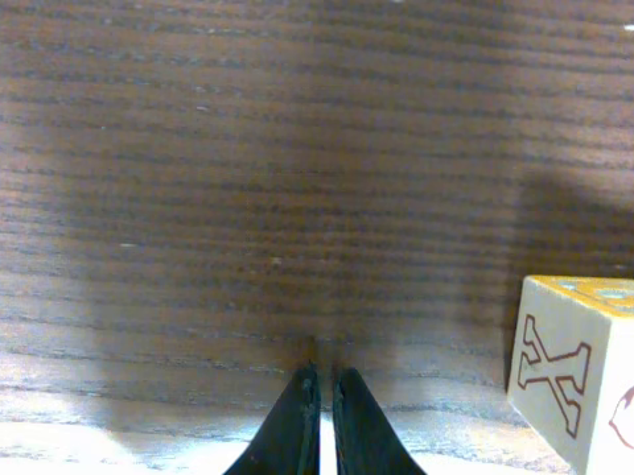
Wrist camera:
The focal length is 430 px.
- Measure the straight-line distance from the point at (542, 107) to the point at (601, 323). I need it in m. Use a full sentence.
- The direct distance between the point at (542, 107) and the point at (601, 323) works out to 0.05 m.
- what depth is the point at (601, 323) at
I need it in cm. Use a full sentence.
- Along the camera's viewing axis, the point at (601, 323) is 7 cm out.
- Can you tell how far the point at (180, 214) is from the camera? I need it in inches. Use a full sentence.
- Relative to the camera, the point at (180, 214) sits at a depth of 4 in.
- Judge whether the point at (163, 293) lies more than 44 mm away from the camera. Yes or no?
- yes
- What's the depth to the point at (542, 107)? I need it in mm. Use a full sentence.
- The estimated depth of the point at (542, 107) from the camera is 91 mm.
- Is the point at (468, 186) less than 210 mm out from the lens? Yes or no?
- yes
